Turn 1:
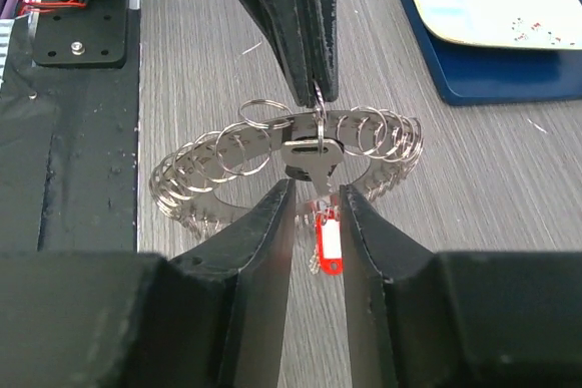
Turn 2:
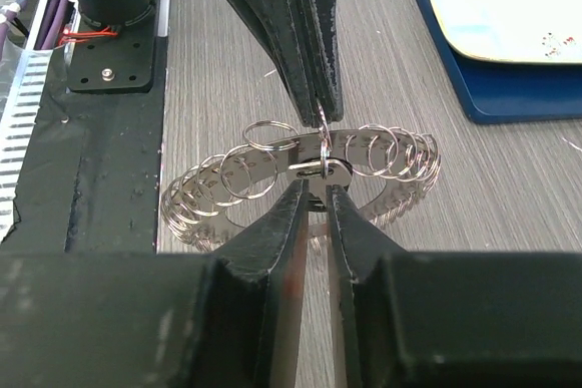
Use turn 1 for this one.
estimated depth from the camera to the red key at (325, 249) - 29 cm
